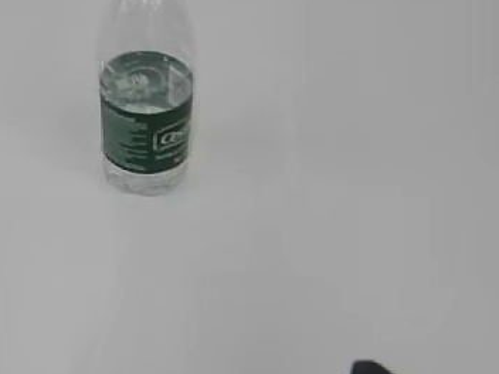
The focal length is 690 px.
Which way should the wrist camera pan, left or right, to bring the bottle seen at <146, 46> to the middle of the image?
Left
Should a person facing the camera turn left to look at the bottle seen at <146, 46>?
No
